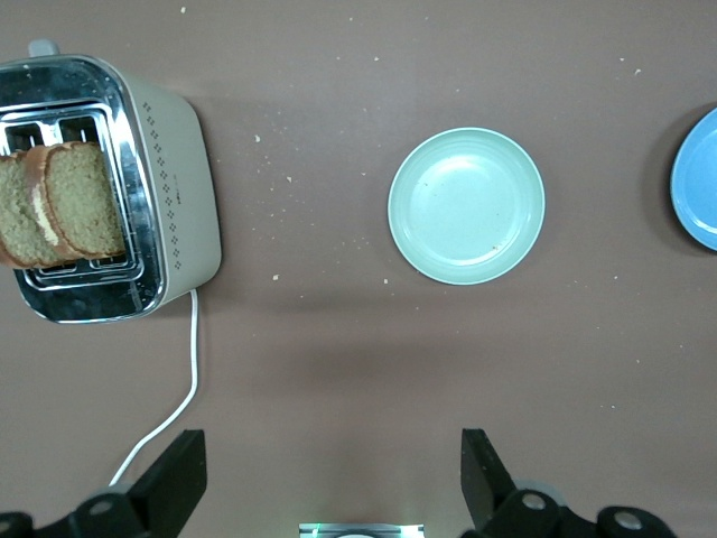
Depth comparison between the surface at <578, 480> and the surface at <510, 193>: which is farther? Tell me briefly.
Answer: Farther: the surface at <578, 480>
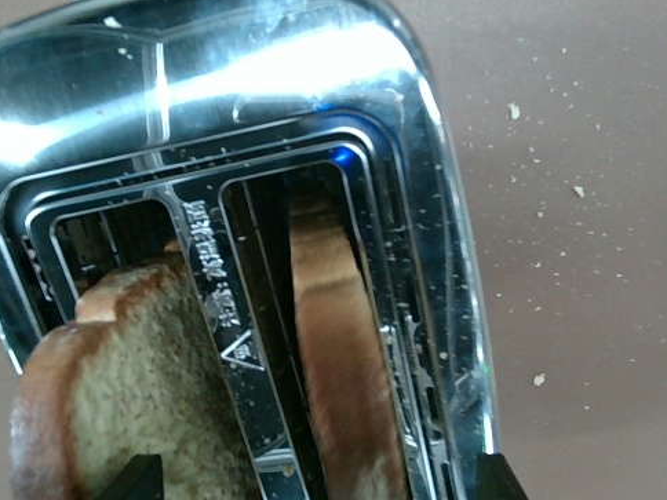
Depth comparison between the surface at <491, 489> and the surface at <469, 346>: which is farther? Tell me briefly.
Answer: Farther: the surface at <469, 346>
